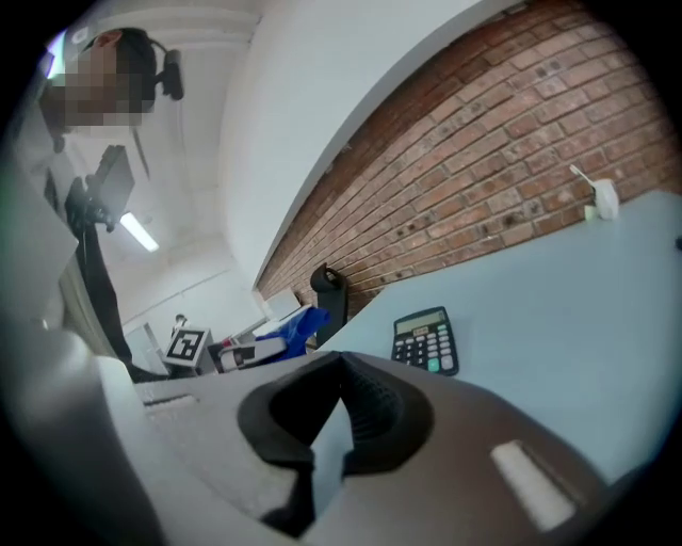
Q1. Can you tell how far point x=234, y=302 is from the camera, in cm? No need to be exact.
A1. 290 cm

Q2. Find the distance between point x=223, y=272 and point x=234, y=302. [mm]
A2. 687 mm

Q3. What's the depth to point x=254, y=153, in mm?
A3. 962 mm

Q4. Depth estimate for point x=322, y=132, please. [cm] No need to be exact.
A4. 55 cm

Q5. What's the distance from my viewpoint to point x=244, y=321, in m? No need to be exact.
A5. 2.87 m

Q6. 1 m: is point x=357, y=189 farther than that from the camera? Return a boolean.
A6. false

